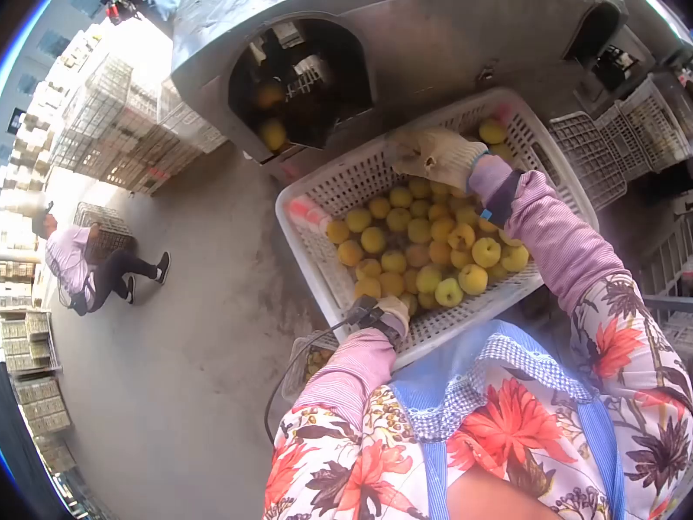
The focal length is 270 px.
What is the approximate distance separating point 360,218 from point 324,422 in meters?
0.511

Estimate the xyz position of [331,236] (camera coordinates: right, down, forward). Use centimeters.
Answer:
(-3.7, -6.0, 67.1)

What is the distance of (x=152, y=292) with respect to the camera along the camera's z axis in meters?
1.839

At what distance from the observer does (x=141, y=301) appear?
6.247 feet

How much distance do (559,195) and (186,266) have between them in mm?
2059

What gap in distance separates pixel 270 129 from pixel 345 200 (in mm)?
259

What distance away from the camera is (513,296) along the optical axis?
363mm

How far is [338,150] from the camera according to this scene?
1.457 ft

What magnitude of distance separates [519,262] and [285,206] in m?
0.469

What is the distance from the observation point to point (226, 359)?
1.700 meters

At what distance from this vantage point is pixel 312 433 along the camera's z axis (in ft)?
0.686

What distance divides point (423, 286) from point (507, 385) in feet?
1.291

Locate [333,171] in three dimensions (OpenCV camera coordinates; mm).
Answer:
(-23, -152, 441)

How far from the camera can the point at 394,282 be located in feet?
2.040

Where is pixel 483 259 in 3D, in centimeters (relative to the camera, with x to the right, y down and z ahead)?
(27.2, 0.0, 48.1)

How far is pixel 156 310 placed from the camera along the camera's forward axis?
190.2 centimetres

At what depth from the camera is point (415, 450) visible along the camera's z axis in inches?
6.05
